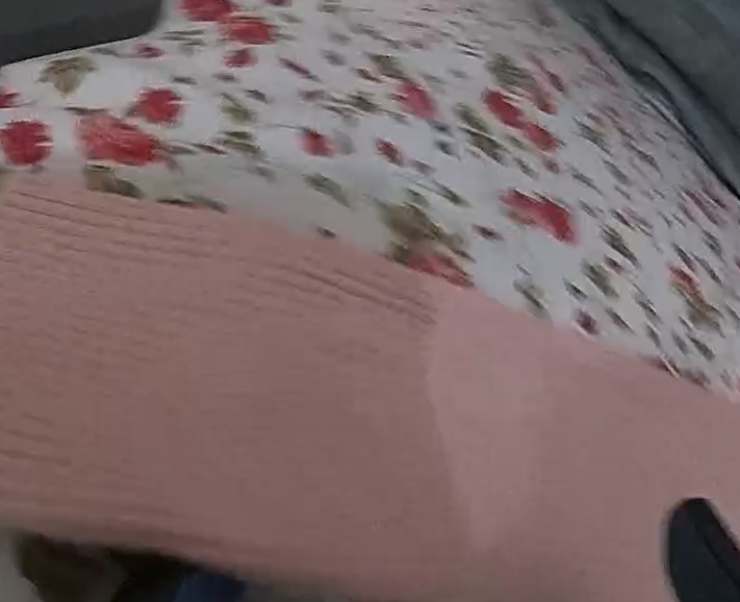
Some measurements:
Question: Give me the depth of the point at 551,232. Round it.
Answer: approx. 16 cm

Question: Range to the point at 711,30? Round it.
Answer: approx. 36 cm

Question: Tell me the distance from the viewpoint to the point at 435,48. Round it.
Answer: approx. 18 cm

Question: At what distance from the camera does the point at 454,84 appear? Round it.
Answer: approx. 18 cm

Question: How far is the point at 551,169 from where the picture was taken? Round it.
Answer: approx. 18 cm

Question: Find the distance between the point at 719,194 and the camera. Round it.
Answer: approx. 28 cm

